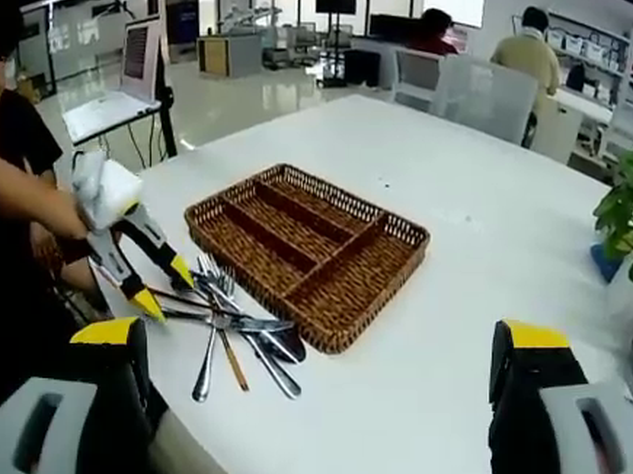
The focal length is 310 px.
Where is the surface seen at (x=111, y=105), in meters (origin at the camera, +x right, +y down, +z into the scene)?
(-0.627, -0.370, 0.710)

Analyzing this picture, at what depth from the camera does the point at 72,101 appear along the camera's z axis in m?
3.757

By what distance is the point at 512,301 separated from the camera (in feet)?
1.388

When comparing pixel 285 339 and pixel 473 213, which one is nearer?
pixel 285 339

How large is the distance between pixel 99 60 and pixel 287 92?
4.350 m

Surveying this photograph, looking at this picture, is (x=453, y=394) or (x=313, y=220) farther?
(x=313, y=220)

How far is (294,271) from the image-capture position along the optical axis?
474 mm

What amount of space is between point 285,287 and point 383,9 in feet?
20.862

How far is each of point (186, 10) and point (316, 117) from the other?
6.218 meters

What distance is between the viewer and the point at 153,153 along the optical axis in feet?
8.373

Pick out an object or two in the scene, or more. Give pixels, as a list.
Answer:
- basket wall (364, 308)

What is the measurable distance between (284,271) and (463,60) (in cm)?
117.5

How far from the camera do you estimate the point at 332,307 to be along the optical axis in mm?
429

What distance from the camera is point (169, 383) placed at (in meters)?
0.325

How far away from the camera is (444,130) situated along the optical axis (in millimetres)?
971

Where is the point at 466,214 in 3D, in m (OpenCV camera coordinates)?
(0.320, -0.039, 0.601)

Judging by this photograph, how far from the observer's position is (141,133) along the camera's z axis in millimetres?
2877

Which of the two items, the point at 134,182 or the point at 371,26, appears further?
the point at 371,26
